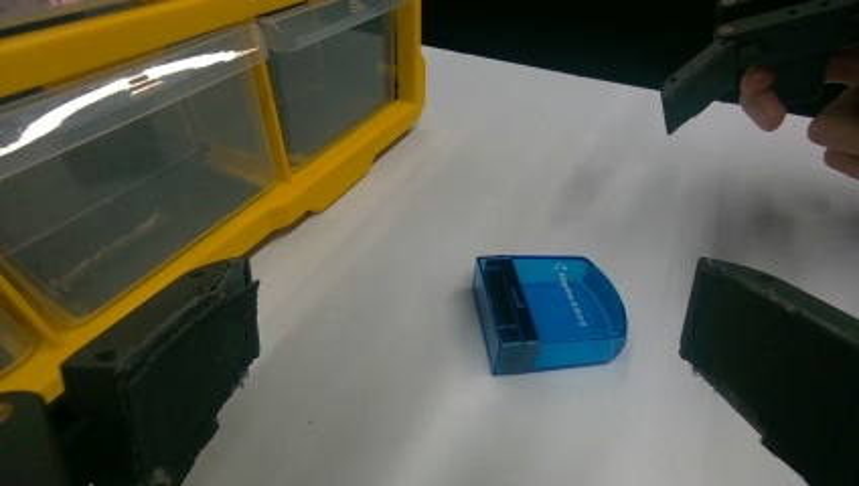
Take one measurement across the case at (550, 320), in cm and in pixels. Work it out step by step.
Real size ≈ 5.2 cm
Opposite edges: (543, 255), (557, 369)
Size in the image = √((557 - 543)² + (369 - 255)²) = 115 px
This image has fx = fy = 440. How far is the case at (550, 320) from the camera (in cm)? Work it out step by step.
Depth = focal length · real size / size in the image = 440 · 5.2 / 115 = 19.9 cm
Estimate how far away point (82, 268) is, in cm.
15.7
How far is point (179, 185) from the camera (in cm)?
18.1
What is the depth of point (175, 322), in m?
0.068
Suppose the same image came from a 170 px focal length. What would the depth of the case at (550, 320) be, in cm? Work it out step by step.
Depth = focal length · real size / size in the image = 170 · 5.2 / 115 = 7.7 cm
